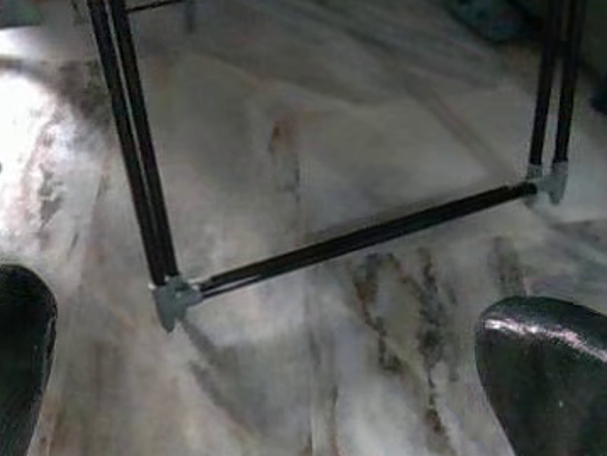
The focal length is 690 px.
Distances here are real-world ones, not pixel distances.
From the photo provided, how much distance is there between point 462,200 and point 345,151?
20.1 cm

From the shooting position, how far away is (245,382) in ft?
2.607

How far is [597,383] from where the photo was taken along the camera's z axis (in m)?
0.079

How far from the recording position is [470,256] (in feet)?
3.119

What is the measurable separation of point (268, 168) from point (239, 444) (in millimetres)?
427

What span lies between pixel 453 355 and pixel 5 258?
1.908ft

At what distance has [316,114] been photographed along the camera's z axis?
111.0cm

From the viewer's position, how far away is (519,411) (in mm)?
94

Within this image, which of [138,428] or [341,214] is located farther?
[341,214]

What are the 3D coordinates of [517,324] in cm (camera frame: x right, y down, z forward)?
(2.9, 1.3, 9.7)

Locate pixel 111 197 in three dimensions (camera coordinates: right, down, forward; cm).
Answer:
(-27.0, -4.3, 95.3)

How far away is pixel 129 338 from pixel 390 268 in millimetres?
350

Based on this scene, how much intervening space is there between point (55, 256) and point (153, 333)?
17.7 cm

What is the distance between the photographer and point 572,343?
0.086 metres

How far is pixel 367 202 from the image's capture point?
999 mm

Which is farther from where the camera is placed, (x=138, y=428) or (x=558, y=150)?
(x=558, y=150)

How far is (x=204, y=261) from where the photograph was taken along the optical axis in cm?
90.1

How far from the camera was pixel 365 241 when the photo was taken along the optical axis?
0.893 metres

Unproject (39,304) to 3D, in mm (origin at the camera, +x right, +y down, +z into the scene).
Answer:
(-36, 10, 90)

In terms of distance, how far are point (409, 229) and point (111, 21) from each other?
0.457 meters
